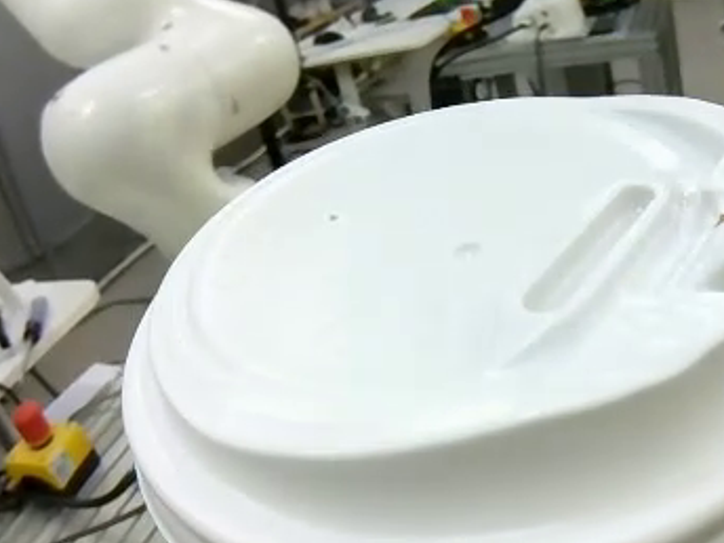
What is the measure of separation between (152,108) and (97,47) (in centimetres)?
11.6

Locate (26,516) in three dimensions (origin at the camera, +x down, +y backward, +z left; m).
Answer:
(0.261, -0.758, 0.375)

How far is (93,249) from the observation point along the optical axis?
3.460 meters

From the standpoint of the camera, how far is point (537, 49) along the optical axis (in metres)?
1.881

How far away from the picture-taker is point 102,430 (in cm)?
87.0

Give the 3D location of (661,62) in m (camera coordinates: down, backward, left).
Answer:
(-0.545, -1.808, -0.755)

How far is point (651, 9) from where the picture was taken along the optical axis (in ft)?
6.545

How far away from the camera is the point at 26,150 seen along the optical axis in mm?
3131

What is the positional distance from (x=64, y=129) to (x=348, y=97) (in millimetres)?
1780

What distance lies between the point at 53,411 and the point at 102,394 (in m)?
0.076

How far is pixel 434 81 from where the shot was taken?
2.061 meters

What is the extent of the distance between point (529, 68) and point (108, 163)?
1567 mm

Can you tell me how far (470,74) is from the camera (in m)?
2.008

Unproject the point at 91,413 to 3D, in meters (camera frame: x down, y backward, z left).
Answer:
(0.174, -0.916, 0.344)

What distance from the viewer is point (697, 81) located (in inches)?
131.06

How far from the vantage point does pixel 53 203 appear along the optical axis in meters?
3.301
